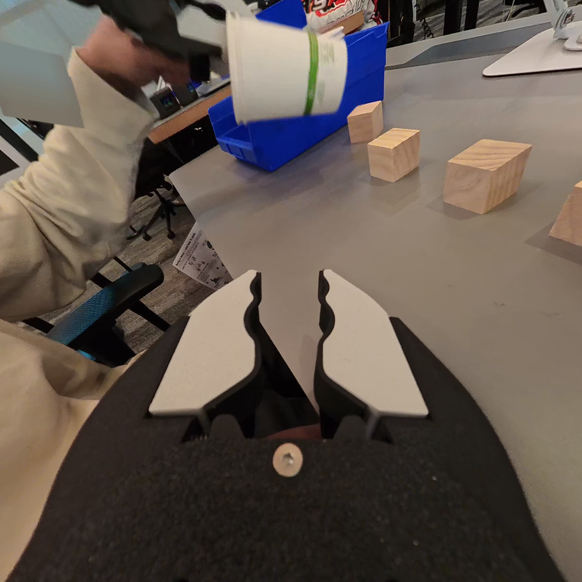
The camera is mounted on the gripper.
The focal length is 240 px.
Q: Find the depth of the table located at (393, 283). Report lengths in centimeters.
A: 19.5
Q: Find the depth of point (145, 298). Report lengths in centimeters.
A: 173.0
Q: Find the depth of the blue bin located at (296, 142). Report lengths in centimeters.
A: 42.1
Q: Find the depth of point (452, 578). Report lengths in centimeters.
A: 3.6
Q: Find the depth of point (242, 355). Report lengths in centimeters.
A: 7.7
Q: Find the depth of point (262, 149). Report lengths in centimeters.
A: 39.6
